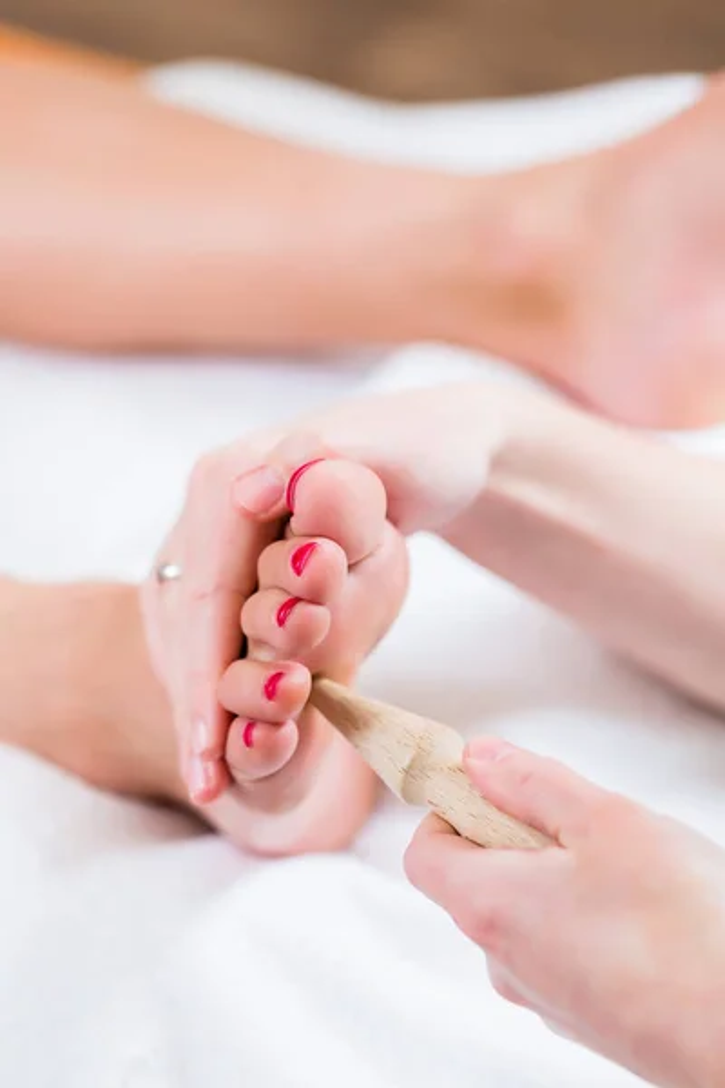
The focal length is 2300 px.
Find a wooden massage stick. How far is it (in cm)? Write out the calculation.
Position in the image: (421, 766)
Opposite edges: (314, 682), (535, 849)
Apparent size = sqrt((535 - 314)**2 + (849 - 682)**2) = 277 px
Real size ~ 8.0 cm
Depth = focal length * real size / apparent size = 2300 * 8.0 / 277 = 66.4 cm
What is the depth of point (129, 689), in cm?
80.7
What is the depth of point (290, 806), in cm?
74.4
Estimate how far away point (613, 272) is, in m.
0.945
